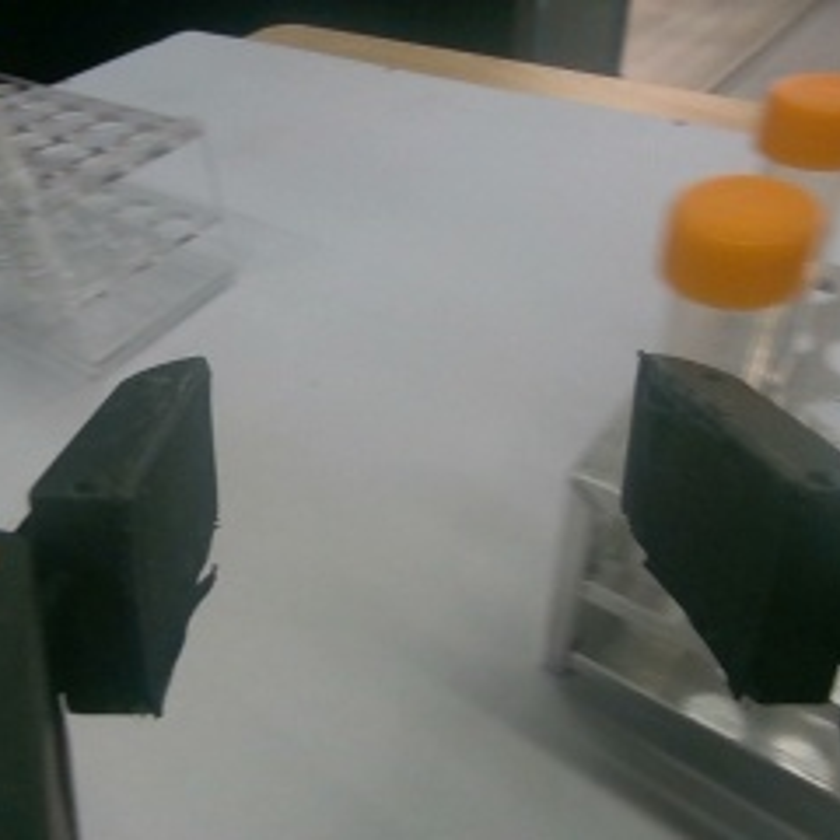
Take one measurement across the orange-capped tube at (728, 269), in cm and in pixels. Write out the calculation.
True span ≈ 2.0 cm
Edges: (662, 248), (799, 293)
Apparent span = sqrt((799 - 662)^2 + (293 - 248)^2) = 144 px
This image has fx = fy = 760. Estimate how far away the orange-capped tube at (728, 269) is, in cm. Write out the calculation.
Depth = focal length * true span / apparent span = 760 * 2.0 / 144 = 10.6 cm
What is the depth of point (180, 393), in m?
0.090
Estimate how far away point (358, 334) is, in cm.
30.4
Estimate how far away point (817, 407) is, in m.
0.152
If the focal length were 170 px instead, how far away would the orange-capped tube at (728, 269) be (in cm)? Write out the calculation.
Depth = focal length * true span / apparent span = 170 * 2.0 / 144 = 2.4 cm
